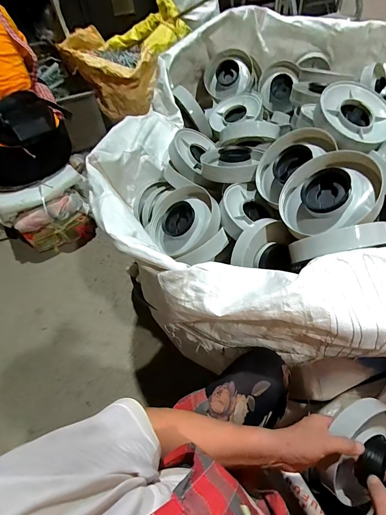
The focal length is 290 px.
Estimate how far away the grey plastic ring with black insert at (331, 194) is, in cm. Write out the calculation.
Edges: (280, 195), (384, 195)
Actual size ≈ 17.1 cm
Apparent size = 384 − 280 = 104 px
Distance from the camera = focal length × actual size / apparent size = 290 × 17.1 / 104 = 47.7 cm
